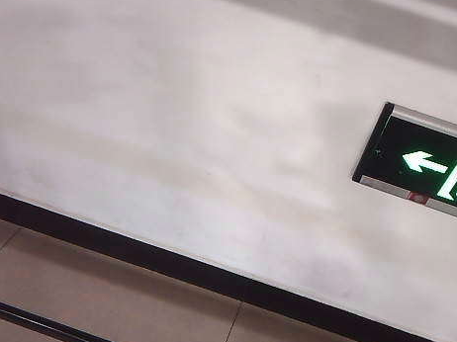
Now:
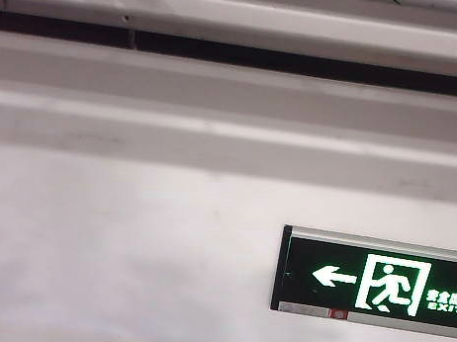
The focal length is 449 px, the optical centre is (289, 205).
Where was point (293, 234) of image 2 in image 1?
[393, 114]
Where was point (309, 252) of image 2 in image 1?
[405, 134]
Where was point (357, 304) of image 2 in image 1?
[440, 193]
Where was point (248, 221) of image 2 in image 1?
[350, 91]
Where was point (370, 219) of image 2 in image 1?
out of view
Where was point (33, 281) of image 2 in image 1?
[137, 110]
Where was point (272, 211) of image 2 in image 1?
[377, 84]
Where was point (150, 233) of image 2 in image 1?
[250, 86]
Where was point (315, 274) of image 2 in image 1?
[405, 157]
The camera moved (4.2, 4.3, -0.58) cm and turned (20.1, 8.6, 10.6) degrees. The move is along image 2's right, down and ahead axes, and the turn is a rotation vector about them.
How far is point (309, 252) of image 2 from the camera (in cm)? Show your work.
Same point in image 1: (405, 134)
Lens distortion: small
Without the rotation = (405, 134) rotated by (-20.1, -8.6, -10.6) degrees = (335, 279)
Parallax in y = 279 - 252 = 27 px
Pixels from centre = 279 - 205 = 74 px
Depth = (focal length * move down - pixels from centre * move ahead) / parallax = (449 * 4.3 - 74 * (-0.58)) / 27 = (1930.7 - (-42.92)) / 27 = 1973.62 / 27 = 73.1 cm
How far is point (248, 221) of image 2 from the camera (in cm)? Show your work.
Same point in image 1: (350, 91)
Lens distortion: small
Without the rotation = (350, 91) rotated by (-20.1, -8.6, -10.6) degrees = (274, 248)
Parallax in y = 248 - 221 = 27 px
Pixels from centre = 248 - 205 = 43 px
Depth = (focal length * move down - pixels from centre * move ahead) / parallax = (449 * 4.3 - 43 * (-0.58)) / 27 = (1930.7 - (-24.94)) / 27 = 1955.64 / 27 = 72.4 cm
